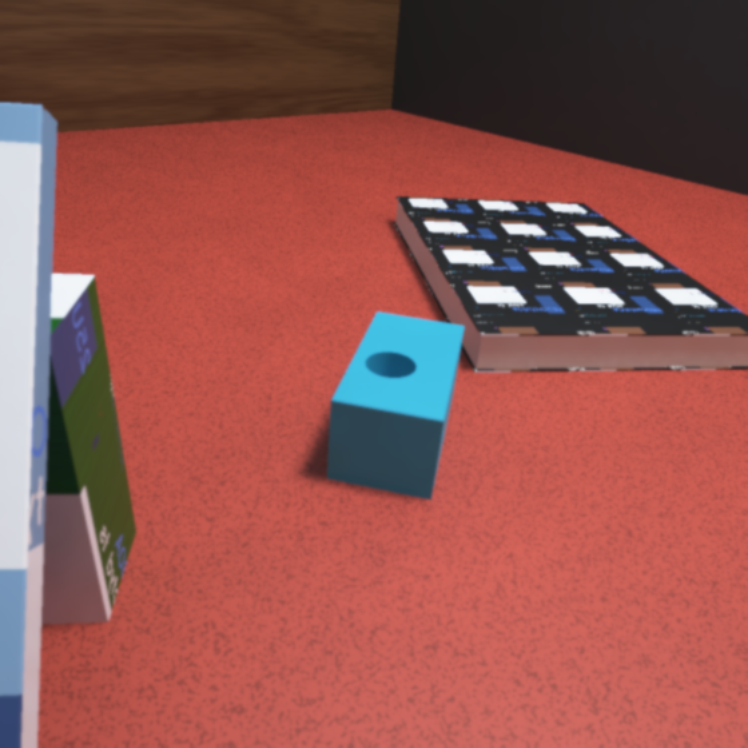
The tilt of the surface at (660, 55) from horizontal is 90 degrees.
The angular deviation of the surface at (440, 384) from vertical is 90 degrees.
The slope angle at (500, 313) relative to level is 0 degrees.
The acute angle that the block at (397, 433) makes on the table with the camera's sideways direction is 78 degrees.
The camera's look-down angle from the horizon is 31 degrees.
